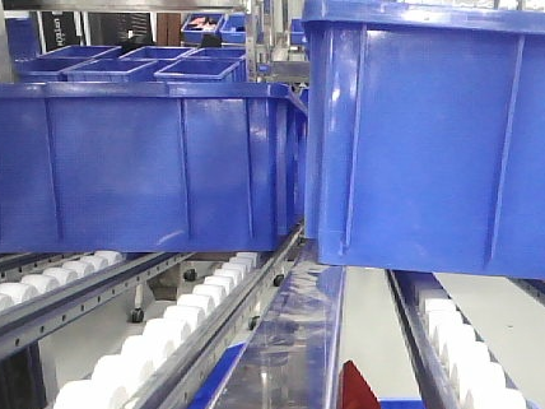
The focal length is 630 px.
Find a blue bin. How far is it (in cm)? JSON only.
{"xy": [83, 166], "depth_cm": 65.1}
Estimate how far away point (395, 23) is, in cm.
39.0
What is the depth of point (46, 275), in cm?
57.8
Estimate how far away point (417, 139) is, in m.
0.422
